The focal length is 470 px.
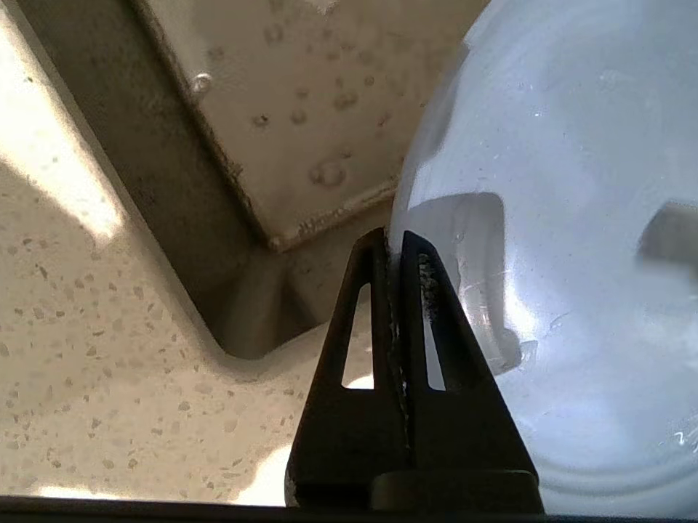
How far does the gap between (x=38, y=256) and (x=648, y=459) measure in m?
0.22

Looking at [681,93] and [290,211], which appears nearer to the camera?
[681,93]

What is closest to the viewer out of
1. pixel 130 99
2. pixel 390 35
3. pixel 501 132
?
pixel 501 132

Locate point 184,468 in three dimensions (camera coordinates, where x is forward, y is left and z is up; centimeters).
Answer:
(17.3, 6.2, -7.8)

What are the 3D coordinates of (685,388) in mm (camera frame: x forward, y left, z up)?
(169, -120, -46)

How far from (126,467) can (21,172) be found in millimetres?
109

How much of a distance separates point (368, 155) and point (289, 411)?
238mm

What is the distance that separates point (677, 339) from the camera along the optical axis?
166mm

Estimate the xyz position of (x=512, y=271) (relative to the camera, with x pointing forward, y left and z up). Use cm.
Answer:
(14.6, -5.0, -0.3)

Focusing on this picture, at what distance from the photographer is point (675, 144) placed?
0.481 ft

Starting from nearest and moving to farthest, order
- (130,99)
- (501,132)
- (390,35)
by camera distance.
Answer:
1. (501,132)
2. (130,99)
3. (390,35)

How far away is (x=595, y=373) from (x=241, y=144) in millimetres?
276

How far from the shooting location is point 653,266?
0.16 m

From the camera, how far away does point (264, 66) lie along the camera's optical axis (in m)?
0.34

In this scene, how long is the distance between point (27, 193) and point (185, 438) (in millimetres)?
101

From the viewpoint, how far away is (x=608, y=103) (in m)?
0.14

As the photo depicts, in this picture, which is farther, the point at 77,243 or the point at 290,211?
the point at 290,211

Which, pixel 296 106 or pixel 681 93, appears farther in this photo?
pixel 296 106

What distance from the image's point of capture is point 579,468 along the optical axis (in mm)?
162

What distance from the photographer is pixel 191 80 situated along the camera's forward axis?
1.083ft

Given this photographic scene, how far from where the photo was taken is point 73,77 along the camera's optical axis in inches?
6.92

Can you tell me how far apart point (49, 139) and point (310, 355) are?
11.4cm

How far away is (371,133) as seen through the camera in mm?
364
